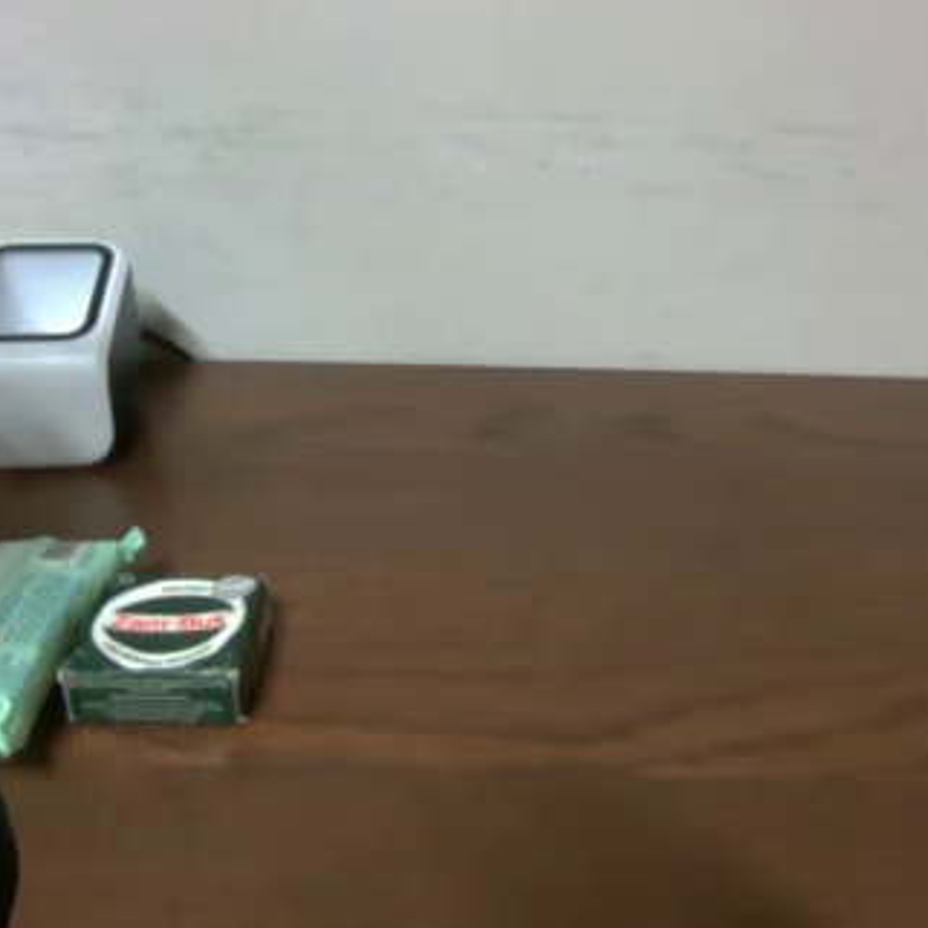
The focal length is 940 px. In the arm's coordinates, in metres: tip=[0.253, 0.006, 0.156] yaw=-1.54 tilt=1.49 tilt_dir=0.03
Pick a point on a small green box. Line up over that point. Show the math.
Small green box: at (160, 669)
Going straight down, the gripper lands: below the picture
Offset right in the picture ≈ -0.109 m
Offset up in the picture ≈ 0.187 m
Picture right, in the arm's axes = (cos(yaw), sin(yaw)) = (cos(-1.54), sin(-1.54)) = (0.031, -1.000)
Picture up, in the arm's axes = (-sin(yaw), cos(yaw)) = (1.000, 0.031)
Move = offset right · picture right + offset up · picture up = -0.109 · (0.031, -1.000) + 0.187 · (1.000, 0.031) = (0.184, 0.115) m
Target = tip + move = (0.253, 0.006) + (0.184, 0.115) = (0.437, 0.121) m
Distance to move = √(0.184² + 0.115²) = 0.217 m
Lined up before moving (within 0.02 m)? 0.217 ≥ 0.02, so no
